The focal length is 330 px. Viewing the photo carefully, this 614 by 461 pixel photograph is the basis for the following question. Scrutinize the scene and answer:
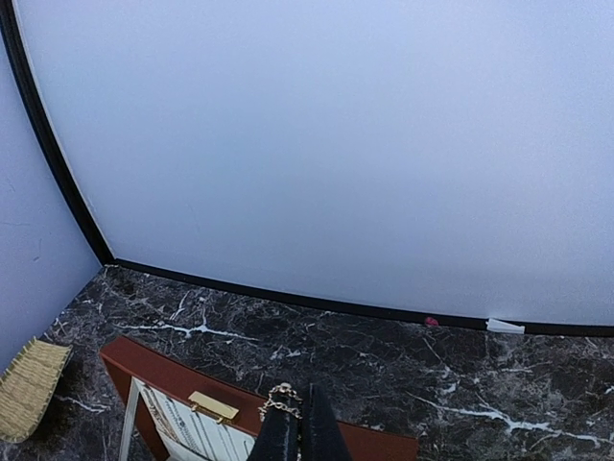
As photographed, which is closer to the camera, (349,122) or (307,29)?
(307,29)

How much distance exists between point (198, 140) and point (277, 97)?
0.468 feet

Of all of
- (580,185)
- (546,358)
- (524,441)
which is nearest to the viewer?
(524,441)

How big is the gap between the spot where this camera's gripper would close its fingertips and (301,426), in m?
0.021

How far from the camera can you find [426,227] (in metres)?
0.396

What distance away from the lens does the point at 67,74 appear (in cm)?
43.9

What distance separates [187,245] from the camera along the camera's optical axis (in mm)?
589

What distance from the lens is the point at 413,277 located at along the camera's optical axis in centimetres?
45.1

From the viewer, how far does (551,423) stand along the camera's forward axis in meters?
0.274

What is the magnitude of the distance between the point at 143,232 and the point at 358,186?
455 millimetres

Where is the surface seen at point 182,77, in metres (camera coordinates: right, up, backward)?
(-0.152, 0.202, -0.383)

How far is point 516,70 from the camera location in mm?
249

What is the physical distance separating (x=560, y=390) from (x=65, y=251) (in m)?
0.958

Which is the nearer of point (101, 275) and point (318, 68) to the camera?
point (318, 68)

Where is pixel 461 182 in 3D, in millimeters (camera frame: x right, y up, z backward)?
(189, 56, -345)

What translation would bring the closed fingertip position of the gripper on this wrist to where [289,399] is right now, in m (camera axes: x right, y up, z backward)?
(-0.003, 0.005, 0.009)

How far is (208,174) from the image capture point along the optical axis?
46.8 cm

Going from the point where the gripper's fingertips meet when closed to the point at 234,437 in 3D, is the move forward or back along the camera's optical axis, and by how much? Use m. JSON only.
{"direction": "forward", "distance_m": 0.094}

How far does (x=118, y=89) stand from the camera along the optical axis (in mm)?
428

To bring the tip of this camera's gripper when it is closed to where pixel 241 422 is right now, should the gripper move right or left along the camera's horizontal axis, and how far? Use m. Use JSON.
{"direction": "left", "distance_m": 0.033}

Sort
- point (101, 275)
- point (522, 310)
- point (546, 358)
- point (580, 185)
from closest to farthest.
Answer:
point (580, 185), point (546, 358), point (522, 310), point (101, 275)

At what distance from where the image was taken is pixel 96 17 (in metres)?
0.357

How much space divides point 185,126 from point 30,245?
18.25 inches

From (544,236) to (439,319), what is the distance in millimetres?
203

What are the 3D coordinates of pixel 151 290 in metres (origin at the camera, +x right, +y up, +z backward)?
(-0.289, -0.116, -0.595)

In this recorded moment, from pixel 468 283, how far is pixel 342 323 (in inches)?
7.63

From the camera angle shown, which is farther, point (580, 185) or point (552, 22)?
point (580, 185)
